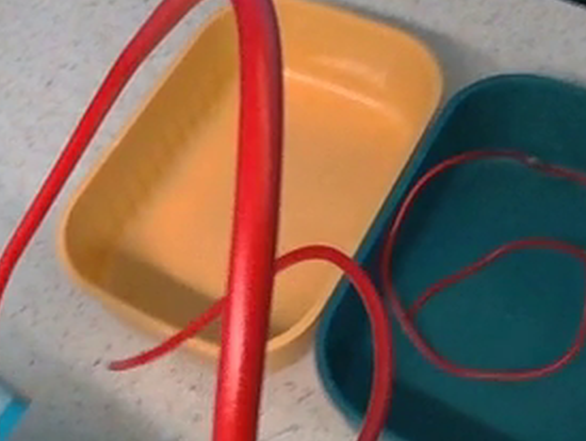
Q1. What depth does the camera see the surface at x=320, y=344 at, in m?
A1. 0.423 metres

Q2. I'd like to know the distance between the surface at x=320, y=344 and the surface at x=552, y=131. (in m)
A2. 0.214 metres

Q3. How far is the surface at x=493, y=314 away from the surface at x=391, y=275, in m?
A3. 0.063 metres

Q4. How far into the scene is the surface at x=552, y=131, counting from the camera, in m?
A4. 0.529 metres

